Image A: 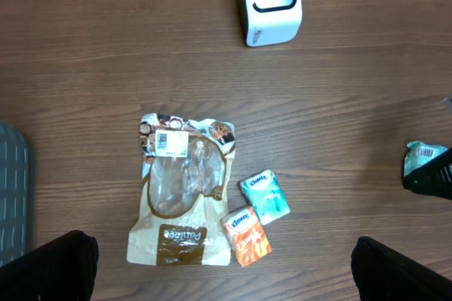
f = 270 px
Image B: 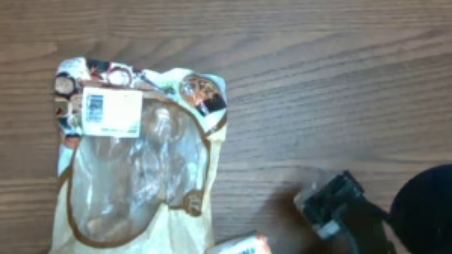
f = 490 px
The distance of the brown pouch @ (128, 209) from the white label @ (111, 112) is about 3 inches.
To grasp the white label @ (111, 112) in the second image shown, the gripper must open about 2 inches.
